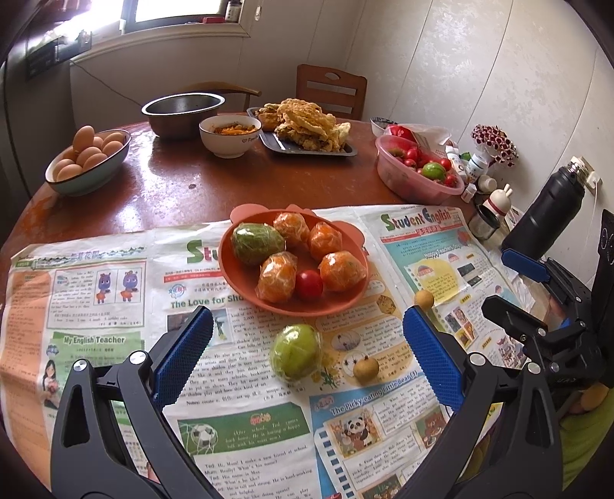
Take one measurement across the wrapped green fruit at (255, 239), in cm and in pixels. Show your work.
Real size ≈ 4.9 cm
Endpoints: (233, 252), (275, 229)
Size in pixels = sqrt((275 - 233)^2 + (252 - 229)^2) = 48 px
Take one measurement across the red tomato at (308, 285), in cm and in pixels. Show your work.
Real size ≈ 3.1 cm
Endpoints: (307, 301), (311, 269)
Size in pixels = sqrt((311 - 307)^2 + (301 - 269)^2) = 32 px
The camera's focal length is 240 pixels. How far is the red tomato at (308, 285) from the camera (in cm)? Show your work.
Distance from the camera = focal length * real size / size in pixels = 240 * 3.1 / 32 = 23.2 cm
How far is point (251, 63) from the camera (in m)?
0.926
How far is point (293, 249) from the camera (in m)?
0.271
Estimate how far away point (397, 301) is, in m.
0.261
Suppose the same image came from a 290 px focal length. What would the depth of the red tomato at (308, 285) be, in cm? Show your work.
Distance from the camera = focal length * real size / size in pixels = 290 * 3.1 / 32 = 28.1 cm
